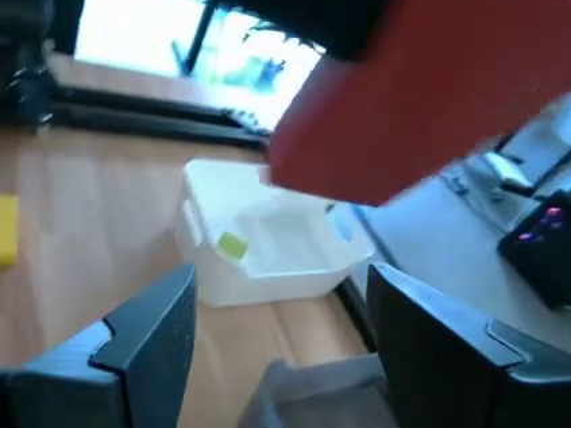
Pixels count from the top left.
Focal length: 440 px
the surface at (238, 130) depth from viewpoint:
691 millimeters.
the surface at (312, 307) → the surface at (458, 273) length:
2242 millimeters.
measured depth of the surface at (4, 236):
368 millimeters.
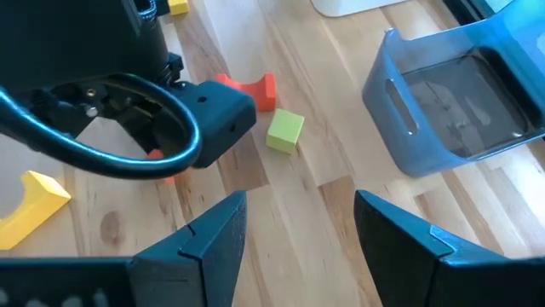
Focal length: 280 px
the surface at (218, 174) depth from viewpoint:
278 millimeters.
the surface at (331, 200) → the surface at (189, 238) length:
227 millimeters.
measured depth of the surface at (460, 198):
290 millimeters.
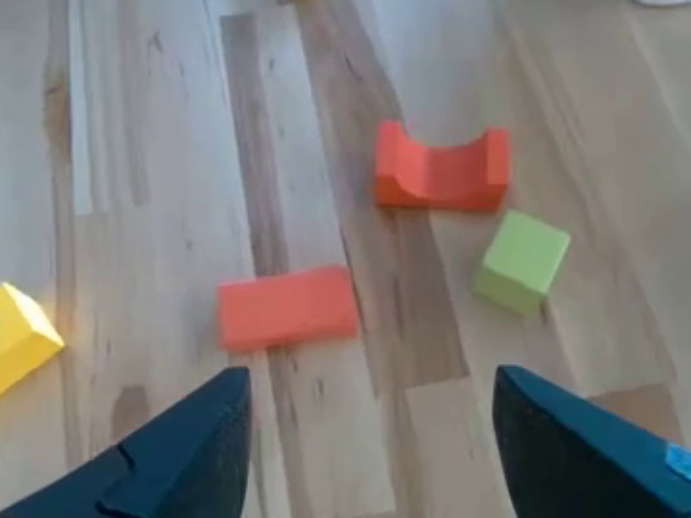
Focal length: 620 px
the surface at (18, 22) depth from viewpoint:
366 millimeters.
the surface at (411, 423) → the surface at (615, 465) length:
207 millimeters.
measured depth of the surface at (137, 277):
300 millimeters.
